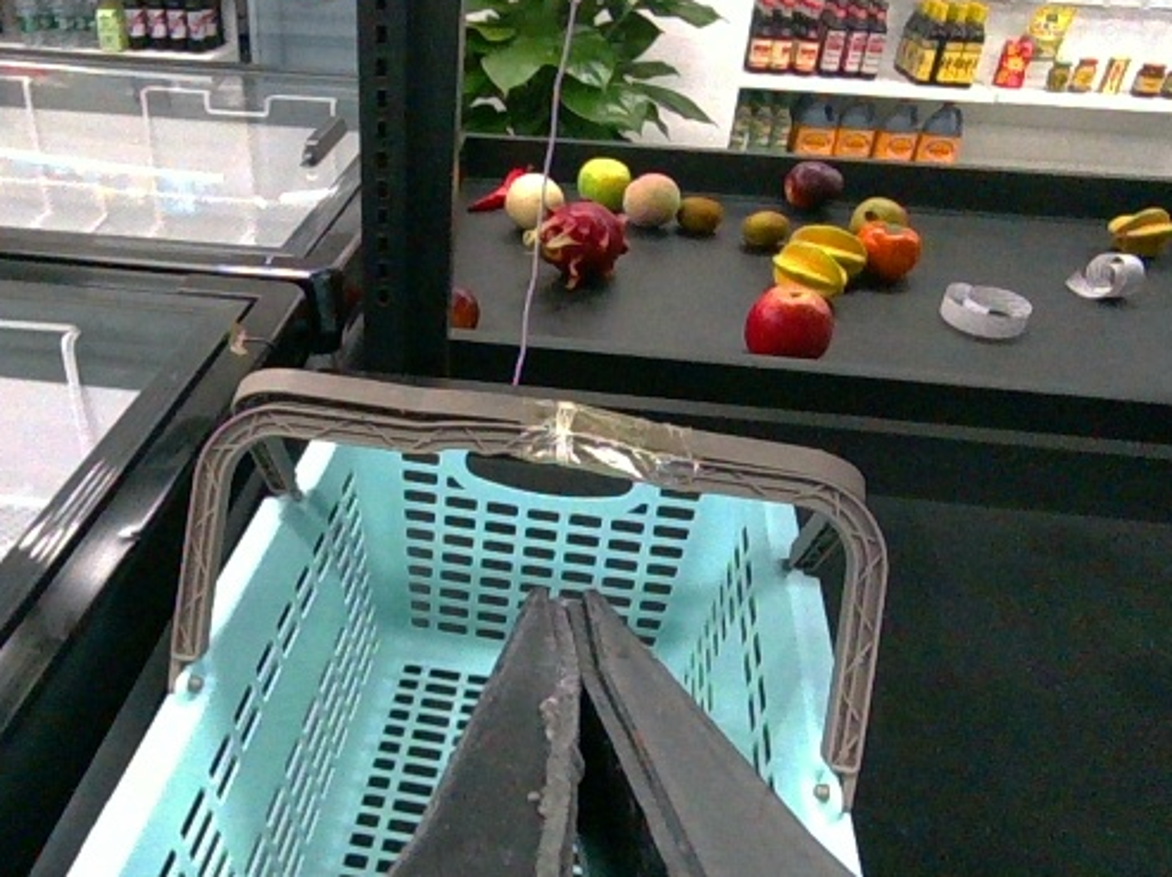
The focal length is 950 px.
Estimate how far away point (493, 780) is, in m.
0.069
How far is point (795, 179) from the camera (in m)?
1.508
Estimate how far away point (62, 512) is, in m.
0.580
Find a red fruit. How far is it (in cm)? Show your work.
Position in the image: (788, 324)
Edge pixels: (748, 317), (833, 325)
Apparent size = sqrt((833 - 748)^2 + (325 - 317)^2) = 85 px
Real size ≈ 9.3 cm
Distance from the camera = focal length * real size / apparent size = 950 * 9.3 / 85 = 103.9 cm
